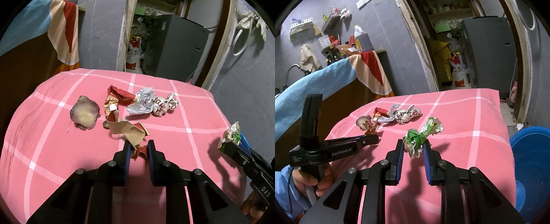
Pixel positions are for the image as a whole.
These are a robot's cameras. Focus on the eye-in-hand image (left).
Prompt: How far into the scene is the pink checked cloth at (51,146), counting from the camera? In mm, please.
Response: About 93 mm.

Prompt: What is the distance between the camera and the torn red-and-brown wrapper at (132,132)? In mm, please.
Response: About 111 mm.

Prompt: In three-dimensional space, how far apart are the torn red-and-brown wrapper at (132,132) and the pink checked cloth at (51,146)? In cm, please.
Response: About 10.3 cm.

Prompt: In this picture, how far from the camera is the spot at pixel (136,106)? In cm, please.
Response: About 15.2 cm.

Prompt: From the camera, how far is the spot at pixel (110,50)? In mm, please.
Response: About 488 mm.

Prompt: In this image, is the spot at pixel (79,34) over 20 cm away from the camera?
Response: Yes.

